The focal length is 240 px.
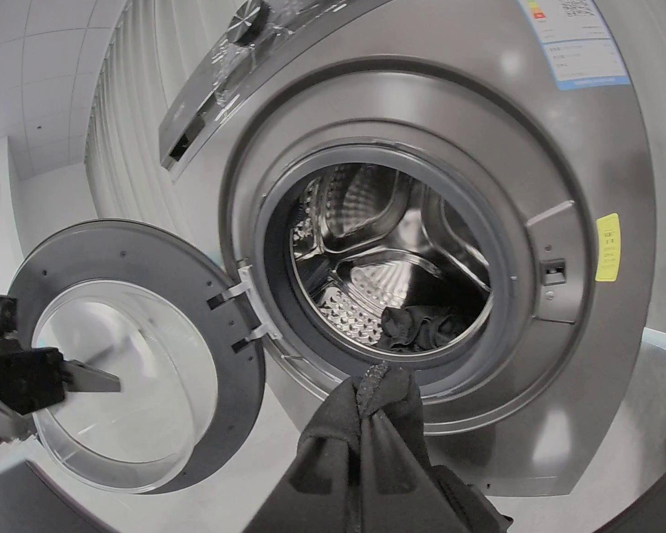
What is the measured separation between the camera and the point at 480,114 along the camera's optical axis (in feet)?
0.467

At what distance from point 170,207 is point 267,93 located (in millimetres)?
1288

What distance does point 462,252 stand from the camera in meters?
0.447

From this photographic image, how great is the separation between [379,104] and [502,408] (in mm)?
350

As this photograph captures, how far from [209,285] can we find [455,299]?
0.479 metres

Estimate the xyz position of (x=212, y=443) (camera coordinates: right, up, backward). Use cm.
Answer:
(-19.0, -27.0, -29.1)

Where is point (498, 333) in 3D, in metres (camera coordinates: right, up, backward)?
(0.156, -0.063, -0.189)

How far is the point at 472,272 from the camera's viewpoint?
17.71 inches

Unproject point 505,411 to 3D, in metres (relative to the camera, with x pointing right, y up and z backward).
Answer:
(0.200, -0.170, -0.208)

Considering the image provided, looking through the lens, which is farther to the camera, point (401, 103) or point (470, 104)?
point (401, 103)

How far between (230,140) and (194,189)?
12.3 centimetres

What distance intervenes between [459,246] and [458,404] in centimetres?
30.8

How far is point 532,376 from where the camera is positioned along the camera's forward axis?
18.6 cm

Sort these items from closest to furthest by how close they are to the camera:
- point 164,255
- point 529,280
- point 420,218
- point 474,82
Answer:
point 474,82 < point 529,280 < point 164,255 < point 420,218

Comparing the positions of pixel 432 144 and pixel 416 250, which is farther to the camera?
pixel 416 250

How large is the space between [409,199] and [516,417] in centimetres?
41.4

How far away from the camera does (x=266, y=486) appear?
0.462 m

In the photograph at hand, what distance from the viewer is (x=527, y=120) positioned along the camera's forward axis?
0.122 m

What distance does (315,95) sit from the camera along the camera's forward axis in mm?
202

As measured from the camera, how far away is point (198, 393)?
29.3 centimetres

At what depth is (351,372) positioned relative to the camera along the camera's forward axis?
338mm

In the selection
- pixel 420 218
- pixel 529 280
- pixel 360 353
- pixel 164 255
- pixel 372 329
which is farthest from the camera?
pixel 372 329

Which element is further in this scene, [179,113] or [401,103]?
[179,113]
